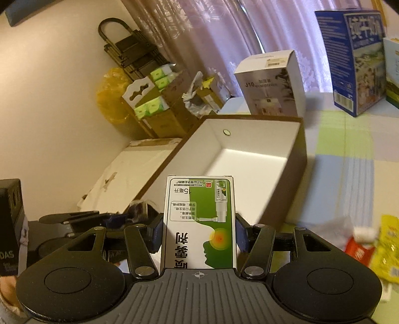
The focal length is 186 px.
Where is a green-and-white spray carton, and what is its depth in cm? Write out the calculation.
Location: (200, 224)
Edge pixels: (163, 222), (234, 222)
Size in the image = 234 - 163 = 71 px
True size: about 4.6 cm
Depth = focal length * true size / size in the image = 186 * 4.6 / 71 = 12.1 cm
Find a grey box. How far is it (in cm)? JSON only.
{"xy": [272, 82], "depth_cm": 35.0}
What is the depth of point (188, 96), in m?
1.091
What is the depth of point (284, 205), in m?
0.274
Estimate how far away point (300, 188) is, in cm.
32.5
